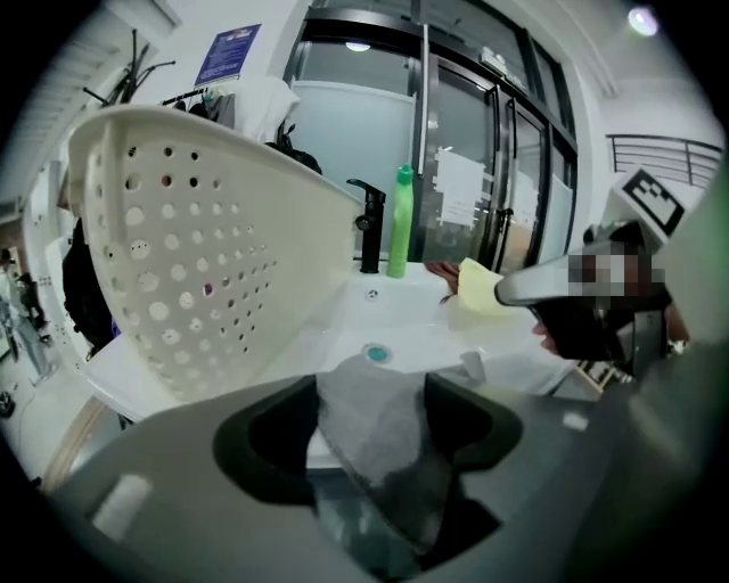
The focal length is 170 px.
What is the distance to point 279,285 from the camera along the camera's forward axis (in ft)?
0.362

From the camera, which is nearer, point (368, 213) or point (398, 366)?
point (398, 366)

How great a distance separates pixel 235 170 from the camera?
0.185ft

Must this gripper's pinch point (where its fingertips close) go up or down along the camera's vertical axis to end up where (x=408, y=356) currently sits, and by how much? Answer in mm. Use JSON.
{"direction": "down", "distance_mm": 79}

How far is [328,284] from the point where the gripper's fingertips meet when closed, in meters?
0.144

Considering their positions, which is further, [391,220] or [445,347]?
[391,220]

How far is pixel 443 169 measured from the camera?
1.058 m

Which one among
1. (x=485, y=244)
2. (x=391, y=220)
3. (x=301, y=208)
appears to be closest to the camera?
(x=301, y=208)

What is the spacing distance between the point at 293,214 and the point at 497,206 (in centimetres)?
176.3

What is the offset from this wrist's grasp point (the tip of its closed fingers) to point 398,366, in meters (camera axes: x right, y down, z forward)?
(0.045, 0.089, 0.194)

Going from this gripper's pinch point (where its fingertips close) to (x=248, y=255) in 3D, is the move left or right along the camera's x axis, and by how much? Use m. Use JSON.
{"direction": "left", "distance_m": 0.076}

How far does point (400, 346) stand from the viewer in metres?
0.345

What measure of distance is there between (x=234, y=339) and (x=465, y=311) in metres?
0.393

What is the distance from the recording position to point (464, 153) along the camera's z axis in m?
1.032

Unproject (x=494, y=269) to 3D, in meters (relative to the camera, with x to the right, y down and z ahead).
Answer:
(1.213, -0.203, 1.446)

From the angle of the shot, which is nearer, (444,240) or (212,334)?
(212,334)

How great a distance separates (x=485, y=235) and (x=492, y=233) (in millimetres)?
75

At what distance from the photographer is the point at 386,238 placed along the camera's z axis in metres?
1.226

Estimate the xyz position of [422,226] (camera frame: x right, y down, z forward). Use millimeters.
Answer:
(373, -459, 1154)

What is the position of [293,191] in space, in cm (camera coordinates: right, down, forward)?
(-5.3, -6.9, 10.4)

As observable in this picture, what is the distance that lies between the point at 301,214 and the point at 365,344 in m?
0.280

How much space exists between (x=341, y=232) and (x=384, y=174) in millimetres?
1099

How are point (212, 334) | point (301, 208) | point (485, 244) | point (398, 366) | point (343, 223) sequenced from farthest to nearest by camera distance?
point (485, 244) > point (398, 366) > point (343, 223) > point (301, 208) > point (212, 334)

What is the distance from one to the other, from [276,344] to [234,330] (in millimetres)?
39

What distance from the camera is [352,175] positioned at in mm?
1014

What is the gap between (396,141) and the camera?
965 millimetres

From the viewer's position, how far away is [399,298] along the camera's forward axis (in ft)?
1.207
